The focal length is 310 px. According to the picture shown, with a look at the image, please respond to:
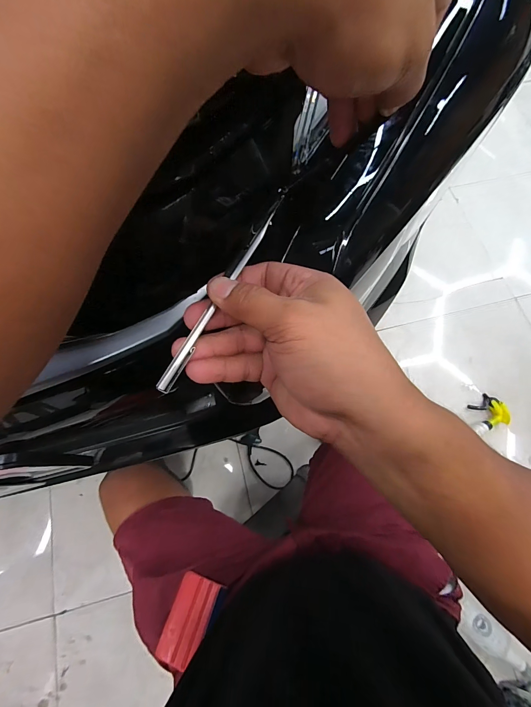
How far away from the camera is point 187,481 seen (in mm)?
993

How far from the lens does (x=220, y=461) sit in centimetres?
101.7

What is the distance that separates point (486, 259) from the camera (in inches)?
52.13

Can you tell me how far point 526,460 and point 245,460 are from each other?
0.949 meters

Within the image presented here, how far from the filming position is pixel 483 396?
1.092 metres

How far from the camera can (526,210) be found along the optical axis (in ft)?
4.843

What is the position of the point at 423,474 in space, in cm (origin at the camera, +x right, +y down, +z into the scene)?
(8.1, 6.2, 16.0)

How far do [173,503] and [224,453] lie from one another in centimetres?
50.4

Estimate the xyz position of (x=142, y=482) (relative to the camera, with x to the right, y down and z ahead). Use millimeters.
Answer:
(-219, 230, 561)

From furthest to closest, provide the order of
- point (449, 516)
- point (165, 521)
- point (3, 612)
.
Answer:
point (3, 612)
point (165, 521)
point (449, 516)

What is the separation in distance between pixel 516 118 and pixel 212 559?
2.472 meters

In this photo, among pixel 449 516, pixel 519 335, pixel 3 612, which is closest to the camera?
pixel 449 516

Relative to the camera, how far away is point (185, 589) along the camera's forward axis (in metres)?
0.461

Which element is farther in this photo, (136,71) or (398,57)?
(398,57)

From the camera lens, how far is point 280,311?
0.153 meters

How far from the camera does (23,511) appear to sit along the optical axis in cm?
96.5

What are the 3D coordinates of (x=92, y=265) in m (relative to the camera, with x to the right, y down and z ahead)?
(-0.068, -0.035, 0.124)

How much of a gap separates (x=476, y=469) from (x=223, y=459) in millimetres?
938

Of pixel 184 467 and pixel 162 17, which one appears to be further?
pixel 184 467

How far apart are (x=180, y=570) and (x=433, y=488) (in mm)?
452

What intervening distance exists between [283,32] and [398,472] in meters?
0.189

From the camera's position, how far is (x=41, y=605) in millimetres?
998

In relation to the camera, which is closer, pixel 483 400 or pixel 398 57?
pixel 398 57
